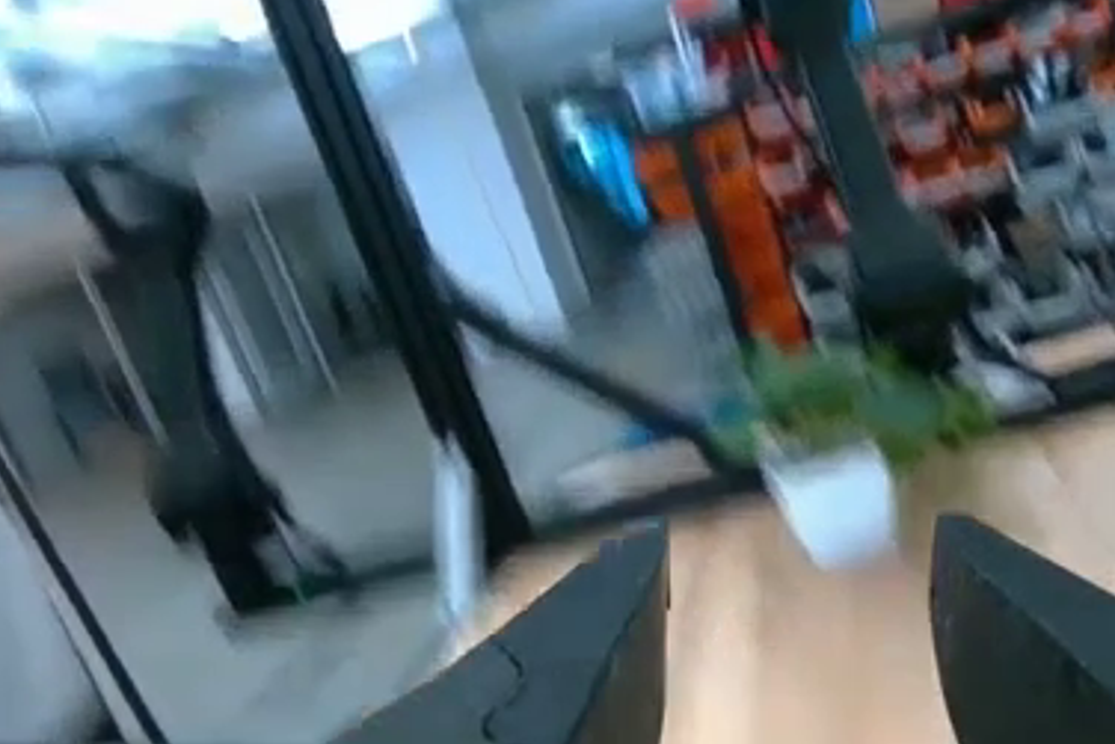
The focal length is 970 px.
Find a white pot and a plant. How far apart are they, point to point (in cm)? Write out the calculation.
White pot: pixel (834, 499), depth: about 56.4 cm
Plant: pixel (834, 398), depth: about 56.6 cm
Offset across the image: about 5.9 cm
Depth offset = 56.6 - 56.4 = 0.2 cm
Straight-line distance = sqrt(offset across the image^2 + depth offset^2) = sqrt(5.9^2 + 0.2^2) = 5.9 cm
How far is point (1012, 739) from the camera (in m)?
0.083
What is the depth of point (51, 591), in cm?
237.2
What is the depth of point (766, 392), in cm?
56.6
